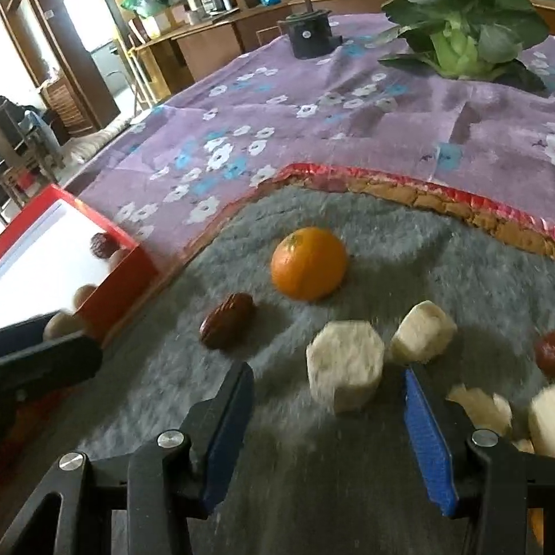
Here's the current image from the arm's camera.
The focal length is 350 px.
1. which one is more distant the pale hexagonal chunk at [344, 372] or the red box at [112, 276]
the red box
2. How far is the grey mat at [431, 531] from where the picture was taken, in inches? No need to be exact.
4 in
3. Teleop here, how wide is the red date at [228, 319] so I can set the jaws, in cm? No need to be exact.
2 cm
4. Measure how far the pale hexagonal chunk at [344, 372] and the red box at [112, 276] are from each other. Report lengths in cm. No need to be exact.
14 cm
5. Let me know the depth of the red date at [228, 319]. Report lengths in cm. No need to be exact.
15 cm
